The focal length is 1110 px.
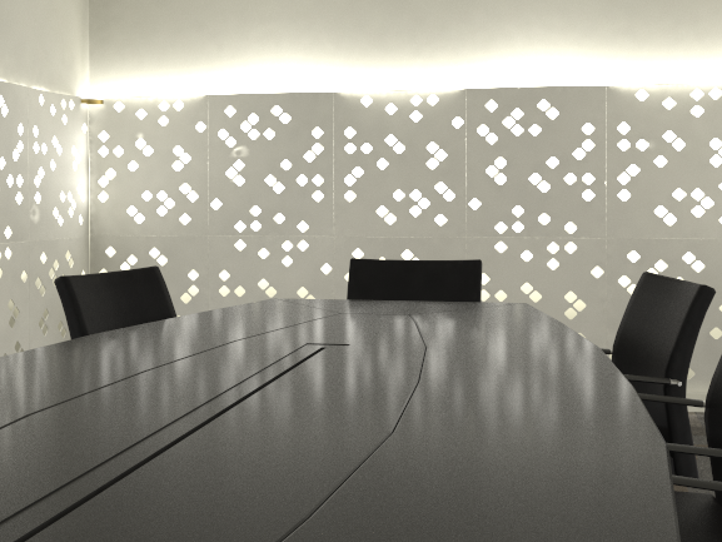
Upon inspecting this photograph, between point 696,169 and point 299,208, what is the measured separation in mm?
1729

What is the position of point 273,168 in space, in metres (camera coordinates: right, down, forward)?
(-0.40, -0.47, 5.04)

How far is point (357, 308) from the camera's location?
297 cm

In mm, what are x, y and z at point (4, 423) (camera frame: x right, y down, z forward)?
(-490, 209, 1527)

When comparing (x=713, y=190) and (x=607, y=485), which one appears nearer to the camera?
(x=607, y=485)

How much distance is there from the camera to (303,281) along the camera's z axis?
506 centimetres

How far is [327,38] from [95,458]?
398cm

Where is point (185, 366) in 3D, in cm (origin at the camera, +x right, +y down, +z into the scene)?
(-32, 17, 202)

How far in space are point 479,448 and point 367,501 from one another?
270 mm

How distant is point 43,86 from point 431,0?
5.87 feet

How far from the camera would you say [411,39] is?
5018 millimetres

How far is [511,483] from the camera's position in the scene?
4.04 feet

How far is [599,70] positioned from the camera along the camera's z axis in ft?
16.0

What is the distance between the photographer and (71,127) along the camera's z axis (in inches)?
199

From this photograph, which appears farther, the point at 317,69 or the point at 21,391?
the point at 317,69

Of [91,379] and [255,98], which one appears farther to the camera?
[255,98]

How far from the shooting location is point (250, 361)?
208 centimetres

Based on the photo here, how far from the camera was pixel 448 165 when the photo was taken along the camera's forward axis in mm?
4889

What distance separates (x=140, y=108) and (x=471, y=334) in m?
3.13

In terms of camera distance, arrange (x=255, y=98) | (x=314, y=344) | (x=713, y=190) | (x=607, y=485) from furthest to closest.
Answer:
(x=255, y=98)
(x=713, y=190)
(x=314, y=344)
(x=607, y=485)

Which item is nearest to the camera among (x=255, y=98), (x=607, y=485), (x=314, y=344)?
(x=607, y=485)

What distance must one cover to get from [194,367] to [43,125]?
10.1ft

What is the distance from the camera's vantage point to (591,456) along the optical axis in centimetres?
135
